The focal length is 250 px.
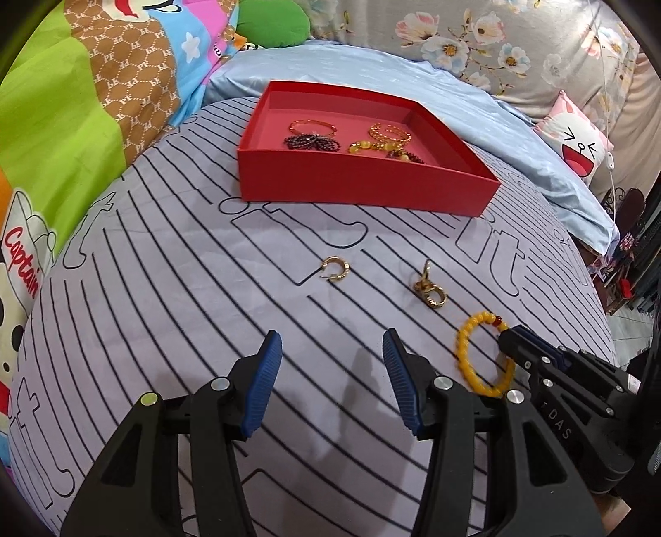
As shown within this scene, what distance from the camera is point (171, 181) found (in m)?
0.201

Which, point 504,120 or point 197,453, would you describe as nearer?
point 197,453

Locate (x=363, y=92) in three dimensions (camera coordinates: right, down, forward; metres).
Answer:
(0.051, -0.272, 0.322)

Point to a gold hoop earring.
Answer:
(336, 268)

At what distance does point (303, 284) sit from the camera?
0.162 m

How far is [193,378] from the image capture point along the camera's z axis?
11.6 cm

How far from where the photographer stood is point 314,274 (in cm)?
16.8

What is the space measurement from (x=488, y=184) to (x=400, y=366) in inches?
7.93

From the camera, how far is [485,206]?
8.84 inches

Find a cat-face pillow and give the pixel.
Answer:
(578, 140)

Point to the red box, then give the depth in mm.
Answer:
(364, 177), 189 mm

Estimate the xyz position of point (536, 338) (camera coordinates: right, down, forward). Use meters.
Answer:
(0.149, 0.051, 0.135)

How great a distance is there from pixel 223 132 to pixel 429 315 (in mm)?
309

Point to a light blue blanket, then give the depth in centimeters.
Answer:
(516,123), 69.4 centimeters

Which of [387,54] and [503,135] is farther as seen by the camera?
[387,54]

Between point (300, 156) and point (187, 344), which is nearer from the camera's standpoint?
point (187, 344)

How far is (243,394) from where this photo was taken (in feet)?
0.238

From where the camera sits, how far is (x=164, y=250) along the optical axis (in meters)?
0.157

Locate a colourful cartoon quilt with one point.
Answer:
(62, 144)

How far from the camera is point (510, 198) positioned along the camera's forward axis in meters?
0.295

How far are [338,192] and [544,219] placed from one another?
34.4cm

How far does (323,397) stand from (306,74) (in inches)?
19.48
